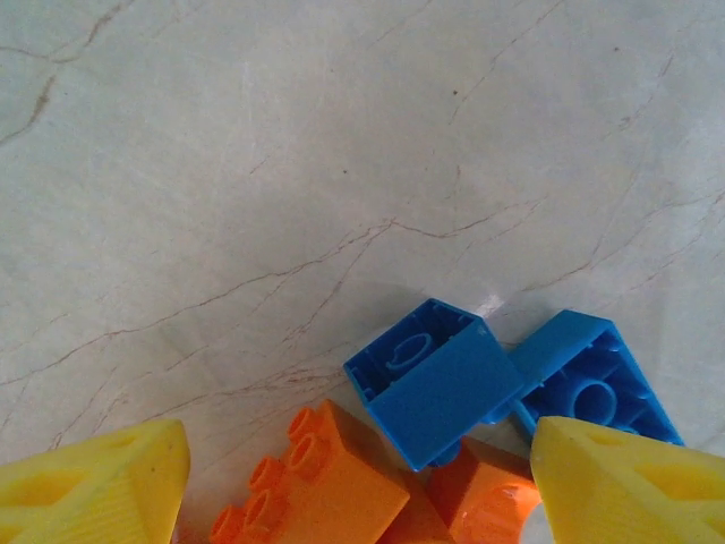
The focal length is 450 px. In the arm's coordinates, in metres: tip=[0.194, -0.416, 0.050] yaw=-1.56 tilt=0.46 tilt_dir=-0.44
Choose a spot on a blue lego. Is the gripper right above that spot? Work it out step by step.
Blue lego: pixel (436, 376)
Going straight down, the gripper lands at: (352, 427)
Error right in the image ≈ 0.016 m
Error up in the image ≈ 0.014 m
Image right, in the arm's axes = (cos(yaw), sin(yaw)) = (cos(-1.56), sin(-1.56)) = (0.011, -1.000)
Image up, in the arm's axes = (-sin(yaw), cos(yaw)) = (1.000, 0.011)
Move = error right * image right + error up * image up = 0.016 * (0.011, -1.000) + 0.014 * (1.000, 0.011) = (0.014, -0.016) m
Target = tip + move = (0.194, -0.416) + (0.014, -0.016) = (0.208, -0.432) m
Distance to move = sqrt(0.014^2 + (-0.016)^2) = 0.021 m
Lined up (within 0.02 m)? 0.021 >= 0.02, so no
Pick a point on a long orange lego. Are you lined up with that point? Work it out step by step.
Long orange lego: pixel (484, 493)
Going straight down, the gripper lands at: (352, 427)
Error right in the image ≈ 0.035 m
Error up in the image ≈ -0.022 m
Image right, in the arm's axes = (cos(yaw), sin(yaw)) = (cos(-1.56), sin(-1.56)) = (0.011, -1.000)
Image up, in the arm's axes = (-sin(yaw), cos(yaw)) = (1.000, 0.011)
Move = error right * image right + error up * image up = 0.035 * (0.011, -1.000) + (-0.022) * (1.000, 0.011) = (-0.022, -0.035) m
Target = tip + move = (0.194, -0.416) + (-0.022, -0.035) = (0.172, -0.451) m
Distance to move = sqrt((-0.022)^2 + (-0.035)^2) = 0.041 m
Lined up (within 0.02 m)? 0.041 >= 0.02, so no
